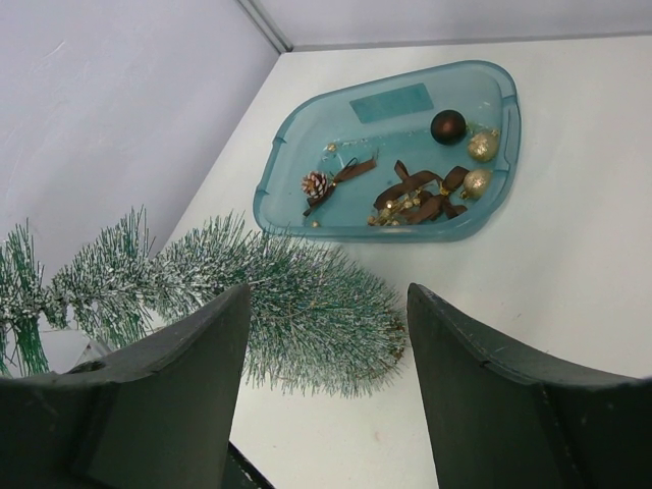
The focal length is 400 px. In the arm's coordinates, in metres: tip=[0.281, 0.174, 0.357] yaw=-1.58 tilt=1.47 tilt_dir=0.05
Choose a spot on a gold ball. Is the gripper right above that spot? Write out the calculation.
Gold ball: at (483, 145)
Going straight down, the gripper lands at: (501, 419)
Error right in the image: about 0.057 m, ignoring height (the point only appears left of the landing spot because of the viewpoint)
Error up in the image: about 0.317 m
Image right, in the arm's axes = (cos(yaw), sin(yaw)) = (cos(-1.58), sin(-1.58)) = (-0.009, -1.000)
Image up, in the arm's axes = (-sin(yaw), cos(yaw)) = (1.000, -0.009)
Move = error right * image right + error up * image up = 0.057 * (-0.009, -1.000) + 0.317 * (1.000, -0.009) = (0.316, -0.060) m
New position = tip + move = (0.281, 0.174) + (0.316, -0.060) = (0.597, 0.114) m
Distance to move = sqrt(0.316^2 + (-0.060)^2) = 0.322 m
Lined up (within 0.02 m)? 0.322 >= 0.02, so no
